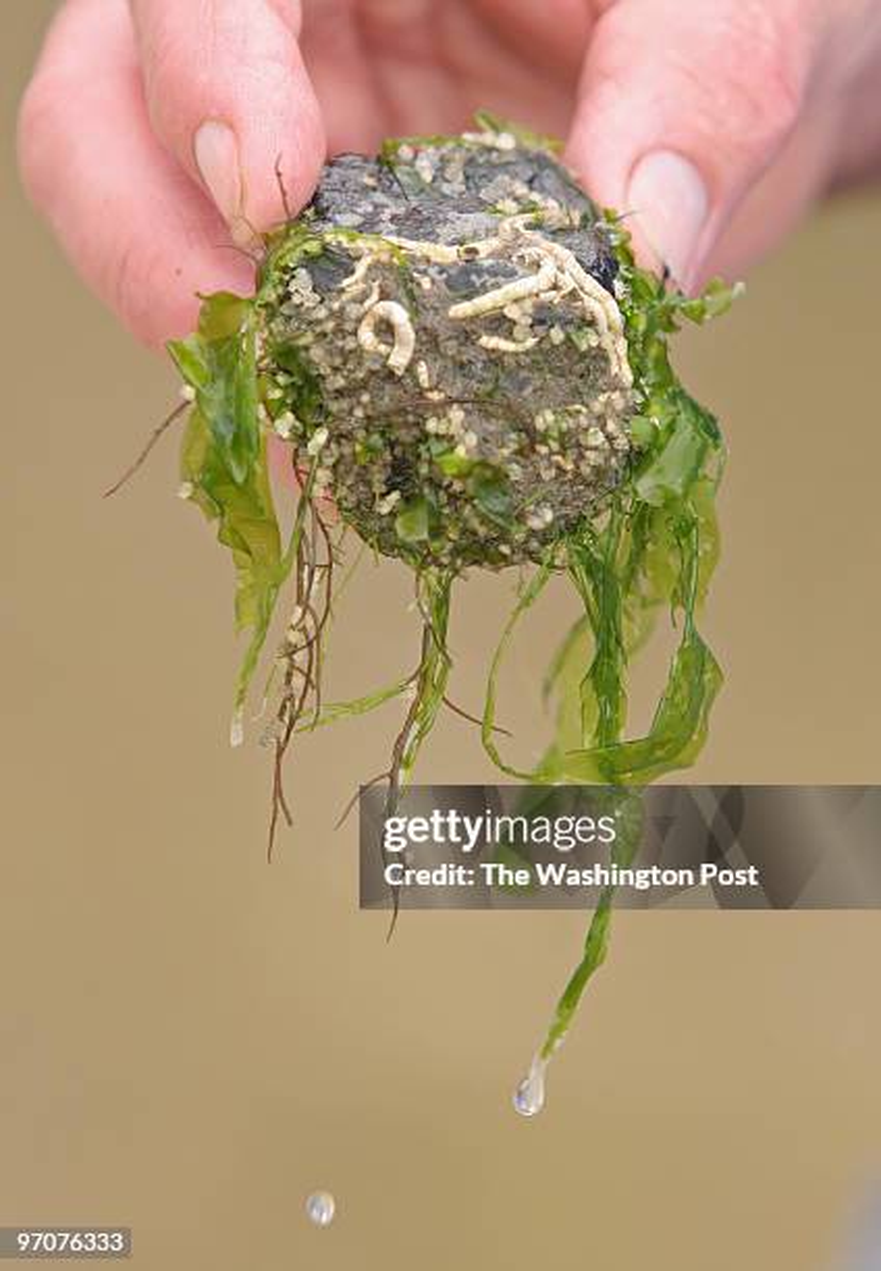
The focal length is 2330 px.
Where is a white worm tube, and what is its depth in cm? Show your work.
Position in the image: (508, 293)
Endpoints: (449, 316), (555, 273)
Span in the image = √((555 − 449)² + (316 − 273)²) = 114 px
Physical span ≈ 1.4 cm
Distance = focal length × physical span / span in the image = 2330 × 1.4 / 114 = 28.6 cm
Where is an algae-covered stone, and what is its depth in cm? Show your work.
Position in the image: (451, 349)
Endpoints: (410, 142), (493, 565)
Span in the image = √((493 − 410)² + (565 − 142)²) = 431 px
Physical span ≈ 5.4 cm
Distance = focal length × physical span / span in the image = 2330 × 5.4 / 431 = 29.2 cm
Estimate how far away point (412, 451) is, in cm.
29.0
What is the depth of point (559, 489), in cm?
29.5
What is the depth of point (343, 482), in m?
0.296
